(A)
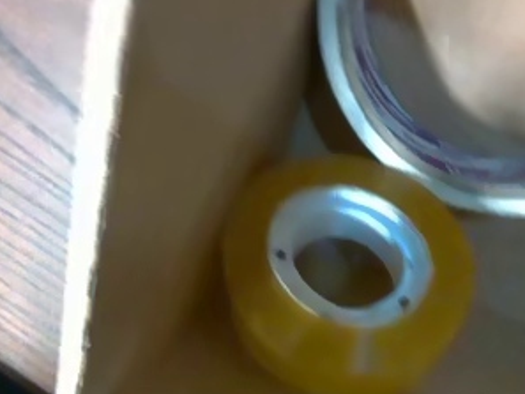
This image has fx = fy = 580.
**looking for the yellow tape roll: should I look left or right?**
right

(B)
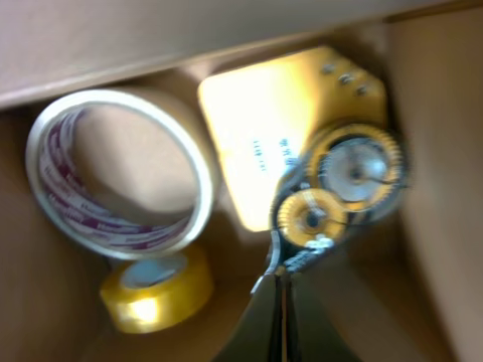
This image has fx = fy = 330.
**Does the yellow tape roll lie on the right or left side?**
left

